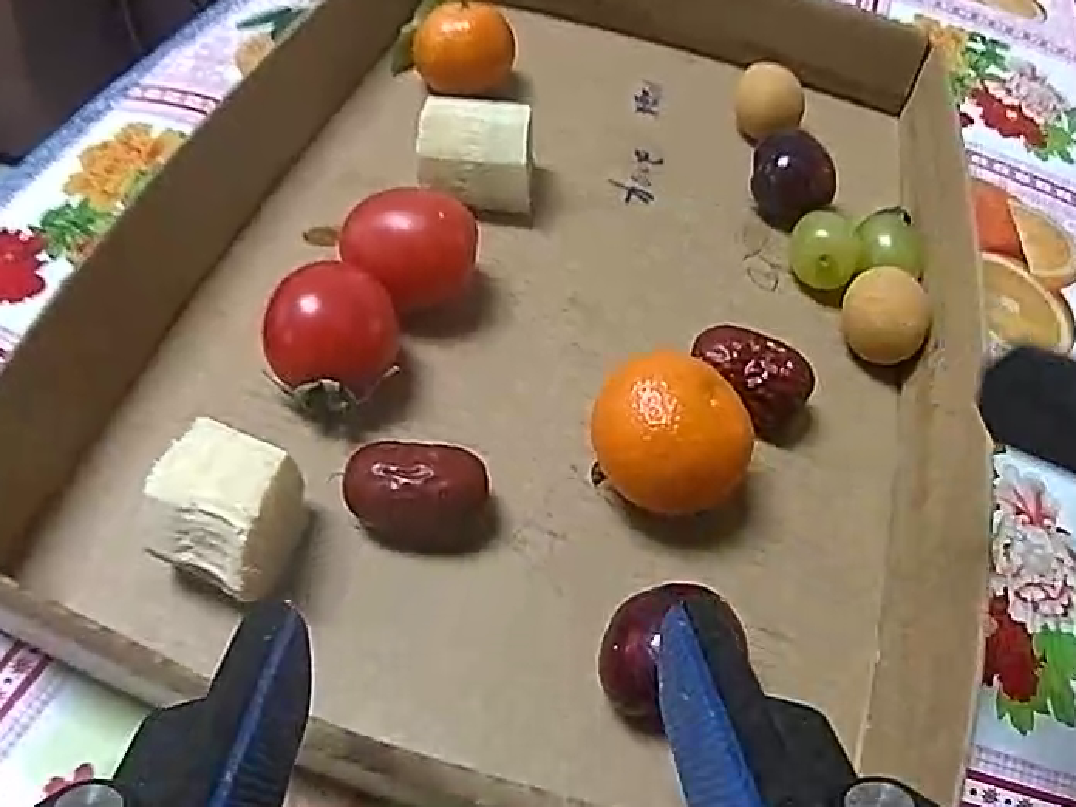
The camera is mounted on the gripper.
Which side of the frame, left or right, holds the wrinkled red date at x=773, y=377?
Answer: Right
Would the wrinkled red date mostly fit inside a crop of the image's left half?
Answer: No
